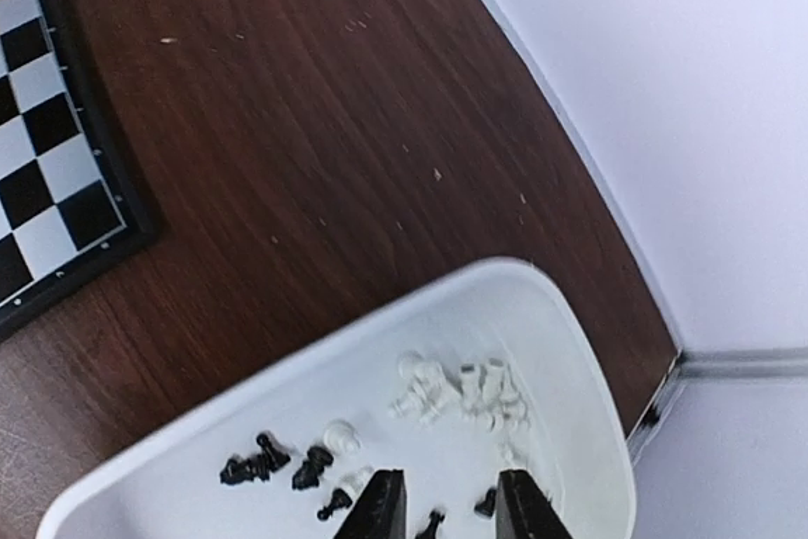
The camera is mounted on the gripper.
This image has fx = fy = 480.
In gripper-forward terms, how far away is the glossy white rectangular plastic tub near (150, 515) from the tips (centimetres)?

6.6 cm

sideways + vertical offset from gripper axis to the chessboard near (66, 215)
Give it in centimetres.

Left by 21.4 cm, then up by 1.5 cm

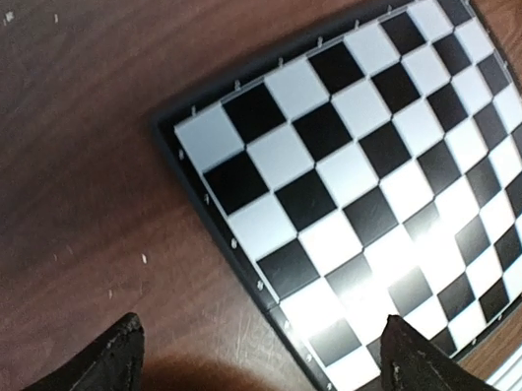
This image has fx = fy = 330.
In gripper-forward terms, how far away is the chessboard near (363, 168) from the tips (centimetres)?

12.4 cm

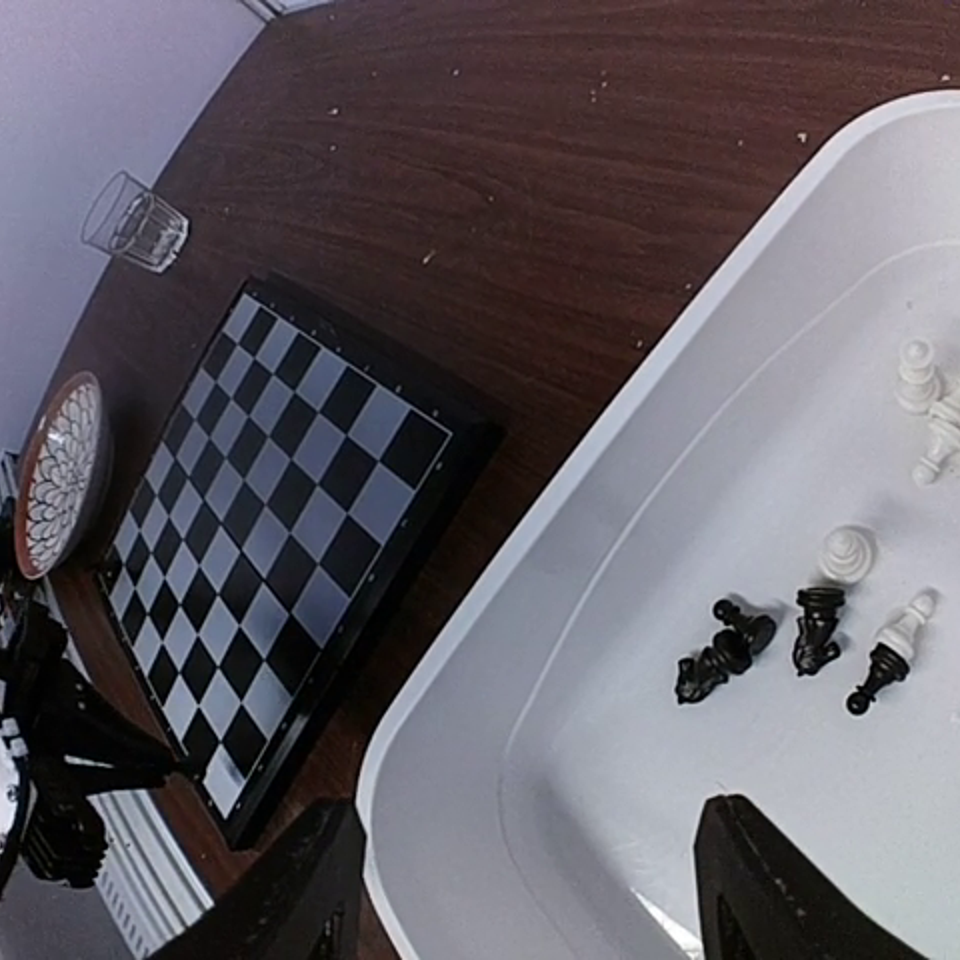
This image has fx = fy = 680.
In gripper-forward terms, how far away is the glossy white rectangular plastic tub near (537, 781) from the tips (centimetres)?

12.2 cm

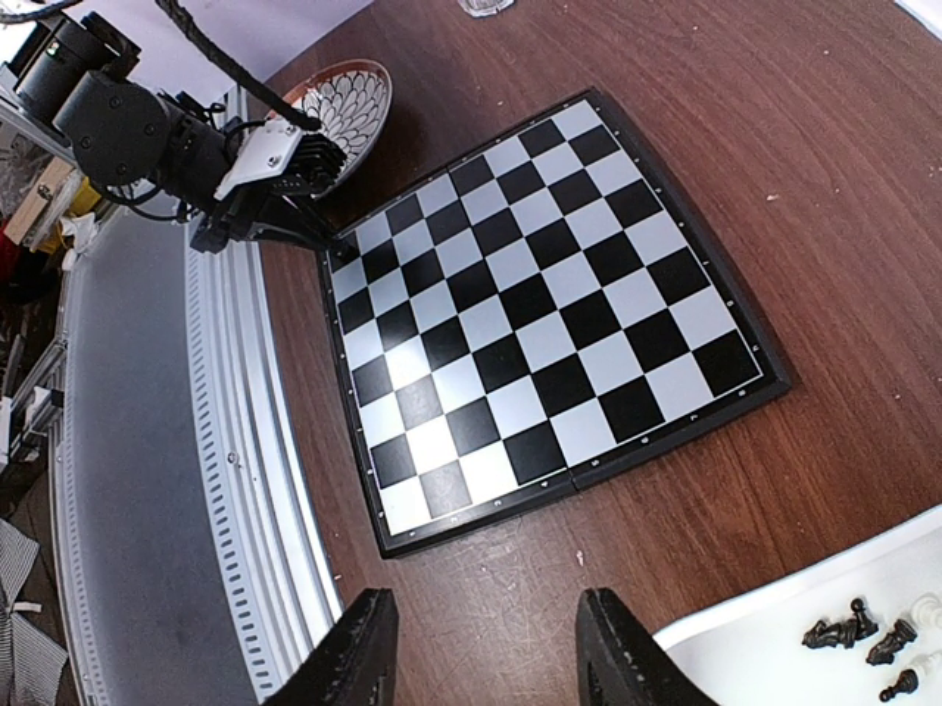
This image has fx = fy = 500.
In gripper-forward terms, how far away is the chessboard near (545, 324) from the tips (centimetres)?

23.6 cm

